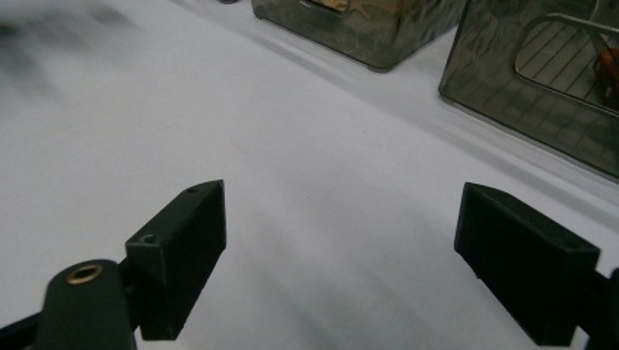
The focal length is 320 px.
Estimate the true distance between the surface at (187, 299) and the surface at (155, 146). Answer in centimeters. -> 13.8 cm
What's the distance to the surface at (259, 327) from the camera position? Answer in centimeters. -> 12.1 cm
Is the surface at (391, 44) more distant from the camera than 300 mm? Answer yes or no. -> No
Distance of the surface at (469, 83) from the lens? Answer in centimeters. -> 18.4 cm
